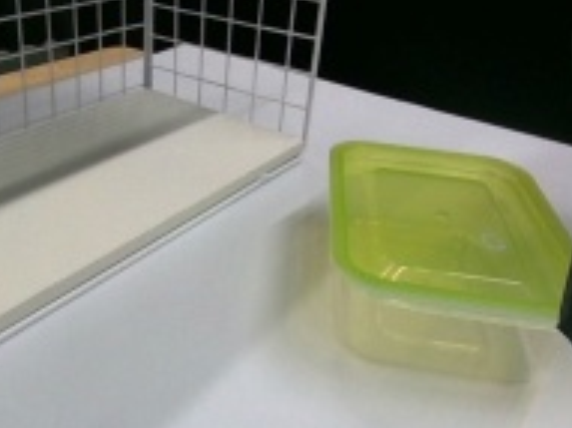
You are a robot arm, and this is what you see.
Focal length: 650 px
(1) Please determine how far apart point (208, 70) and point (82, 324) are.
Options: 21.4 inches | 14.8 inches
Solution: 14.8 inches
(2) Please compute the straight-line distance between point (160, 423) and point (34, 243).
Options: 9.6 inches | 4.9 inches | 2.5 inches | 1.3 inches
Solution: 4.9 inches
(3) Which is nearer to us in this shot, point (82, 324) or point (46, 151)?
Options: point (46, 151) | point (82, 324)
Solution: point (82, 324)
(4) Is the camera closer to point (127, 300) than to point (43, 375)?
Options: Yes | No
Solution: No
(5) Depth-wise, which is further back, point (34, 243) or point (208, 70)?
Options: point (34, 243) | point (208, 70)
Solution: point (208, 70)
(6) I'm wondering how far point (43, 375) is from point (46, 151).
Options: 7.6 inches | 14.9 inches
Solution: 7.6 inches
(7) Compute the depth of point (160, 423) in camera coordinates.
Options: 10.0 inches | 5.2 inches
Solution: 10.0 inches
